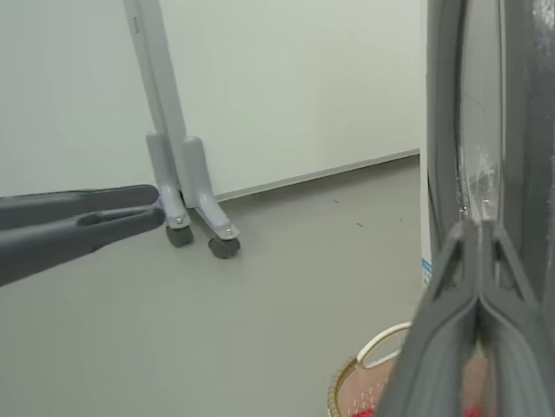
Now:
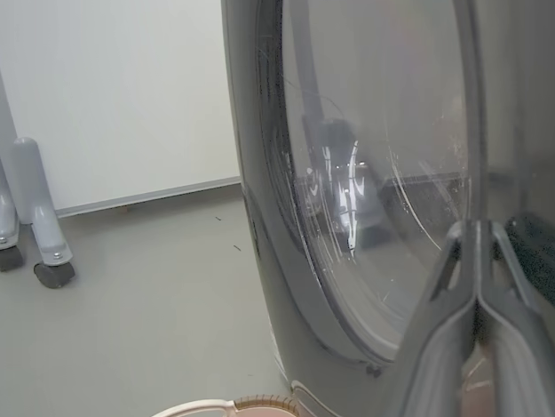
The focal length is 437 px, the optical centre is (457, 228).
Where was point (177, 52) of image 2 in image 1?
[303, 60]
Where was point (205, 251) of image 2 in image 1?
[331, 228]
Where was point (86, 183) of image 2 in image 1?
[237, 173]
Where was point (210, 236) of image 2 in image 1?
[331, 216]
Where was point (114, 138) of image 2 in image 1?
[257, 135]
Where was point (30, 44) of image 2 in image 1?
[197, 59]
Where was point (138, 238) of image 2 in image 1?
[273, 219]
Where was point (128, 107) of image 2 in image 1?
[267, 109]
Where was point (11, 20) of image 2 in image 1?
[183, 39]
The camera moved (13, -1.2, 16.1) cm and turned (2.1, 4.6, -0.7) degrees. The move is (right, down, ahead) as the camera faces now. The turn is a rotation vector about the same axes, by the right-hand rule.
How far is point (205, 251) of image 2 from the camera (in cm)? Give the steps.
In image 1: (331, 228)
Lens distortion: small
With the camera's turn undone = (331, 228) rotated by (-2.1, -4.6, 0.7) degrees = (292, 242)
Shift in x = 292 - 205 = 87 px
Pixels from centre = 292 - 457 = -165 px
Depth = (focal length * move right - pixels from centre * move ahead) / shift = (437 * 13 - (-165) * 16.1) / 87 = (5681 - (-2656.5)) / 87 = 8337.5 / 87 = 95.8 cm
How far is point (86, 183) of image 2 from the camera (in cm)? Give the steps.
In image 1: (237, 173)
Lens distortion: too large to triangulate
Estimated depth: about 88.4 cm
